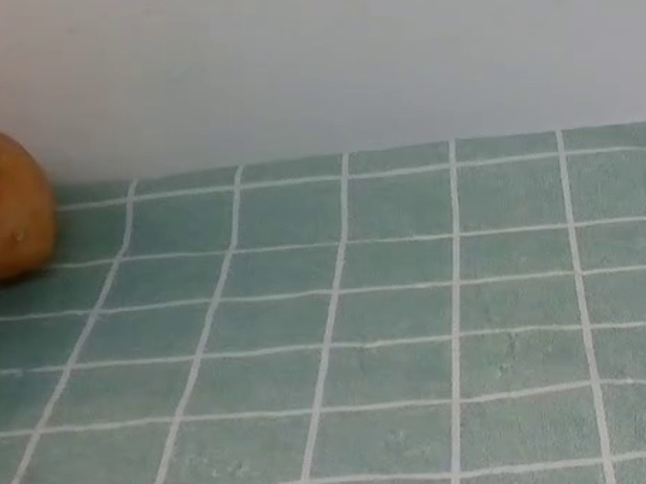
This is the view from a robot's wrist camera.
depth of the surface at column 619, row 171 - 533 millimeters
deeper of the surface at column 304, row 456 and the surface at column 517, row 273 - The surface at column 517, row 273
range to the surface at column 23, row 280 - 547 millimeters
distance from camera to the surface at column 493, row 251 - 496 millimeters
